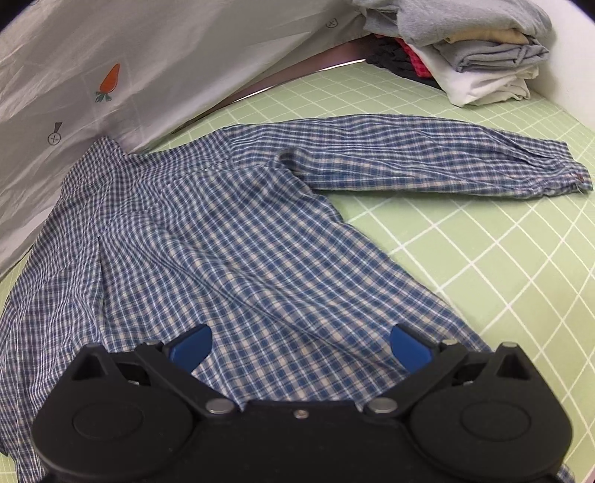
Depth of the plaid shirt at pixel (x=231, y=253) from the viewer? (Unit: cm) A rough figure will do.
Roughly 24 cm.
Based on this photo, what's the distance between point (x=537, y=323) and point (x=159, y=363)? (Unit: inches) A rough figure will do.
Roughly 9 in.
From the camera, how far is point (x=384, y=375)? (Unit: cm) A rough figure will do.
Roughly 16 cm.
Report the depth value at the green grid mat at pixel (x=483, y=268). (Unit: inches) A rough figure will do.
Roughly 7 in.
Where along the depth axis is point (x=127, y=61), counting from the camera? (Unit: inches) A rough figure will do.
Roughly 11 in.
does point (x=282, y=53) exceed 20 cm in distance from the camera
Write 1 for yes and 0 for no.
1
